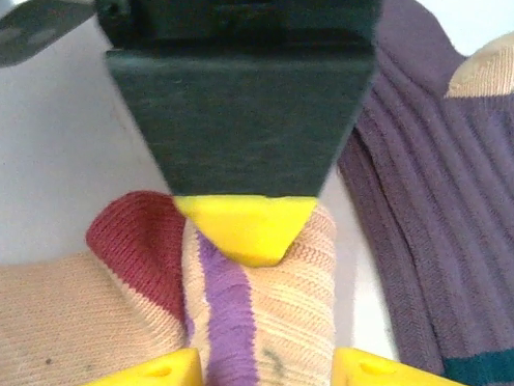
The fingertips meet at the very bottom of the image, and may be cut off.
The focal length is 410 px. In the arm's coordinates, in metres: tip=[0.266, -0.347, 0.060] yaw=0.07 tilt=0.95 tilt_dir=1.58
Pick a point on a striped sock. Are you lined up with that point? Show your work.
Striped sock: at (269, 302)
Going straight down, the gripper lands at: (264, 373)
Error right in the picture ≈ 0.002 m
Error up in the picture ≈ 0.020 m
Picture right, in the arm's axes = (cos(yaw), sin(yaw)) = (cos(0.07), sin(0.07)) = (0.998, 0.070)
Picture up, in the arm's axes = (-sin(yaw), cos(yaw)) = (-0.070, 0.998)
Move = error right · picture right + error up · picture up = 0.002 · (0.998, 0.070) + 0.020 · (-0.070, 0.998) = (0.001, 0.020) m
Goal = tip + move = (0.266, -0.347) + (0.001, 0.020) = (0.267, -0.327) m
Distance to move = √(0.001² + 0.020²) = 0.02002 m
Lined up (within 0.02 m)? 0.02002 ≥ 0.02, so no
